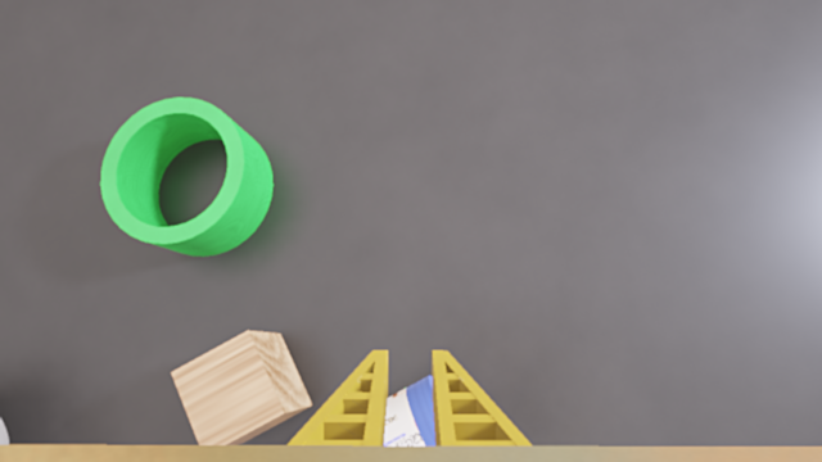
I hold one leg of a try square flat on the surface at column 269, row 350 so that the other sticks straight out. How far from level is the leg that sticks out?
0°

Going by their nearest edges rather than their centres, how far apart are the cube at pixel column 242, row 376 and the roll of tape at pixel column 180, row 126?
7 cm

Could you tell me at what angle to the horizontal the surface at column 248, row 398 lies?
0°

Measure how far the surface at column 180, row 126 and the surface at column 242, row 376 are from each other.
18 cm

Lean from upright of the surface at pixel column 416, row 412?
56°

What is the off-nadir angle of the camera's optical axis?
14°

